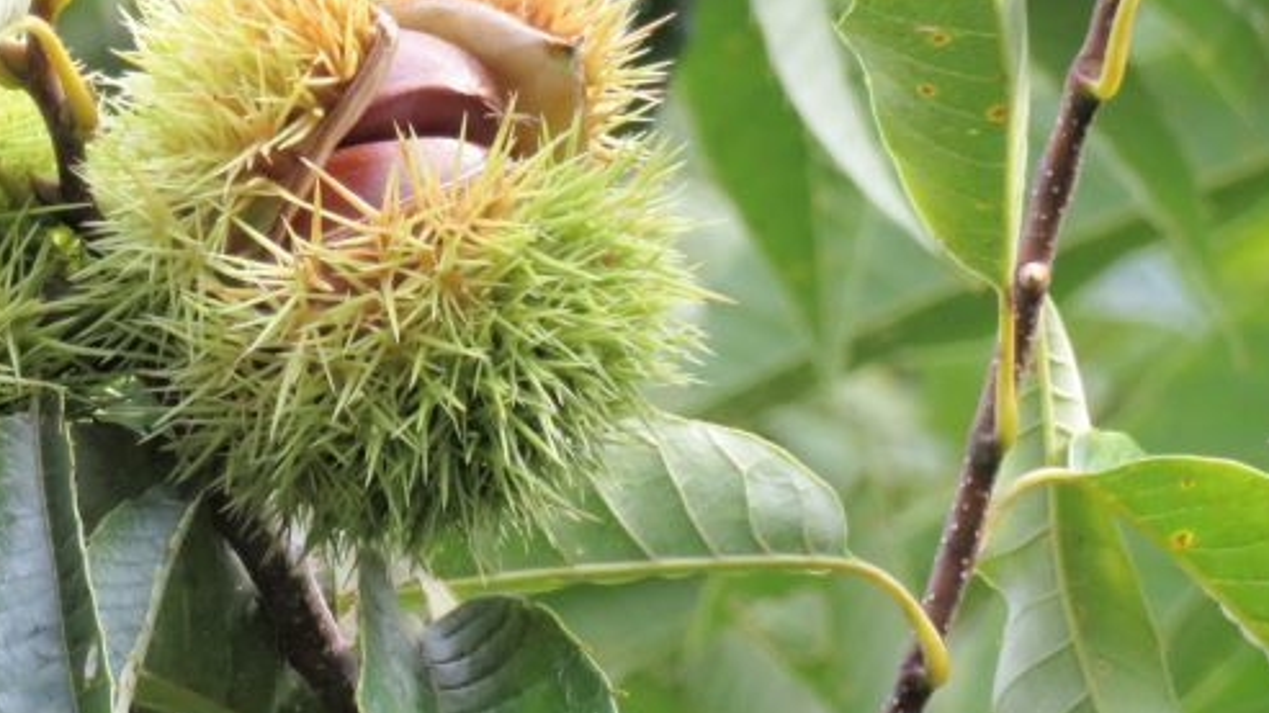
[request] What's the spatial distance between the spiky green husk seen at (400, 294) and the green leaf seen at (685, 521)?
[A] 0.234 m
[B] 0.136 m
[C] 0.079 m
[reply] C
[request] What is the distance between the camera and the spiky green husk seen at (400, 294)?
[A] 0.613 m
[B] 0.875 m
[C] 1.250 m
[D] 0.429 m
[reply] D
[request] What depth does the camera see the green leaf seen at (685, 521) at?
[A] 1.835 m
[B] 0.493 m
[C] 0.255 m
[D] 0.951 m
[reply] B
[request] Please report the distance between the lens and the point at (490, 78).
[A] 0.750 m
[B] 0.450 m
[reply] B
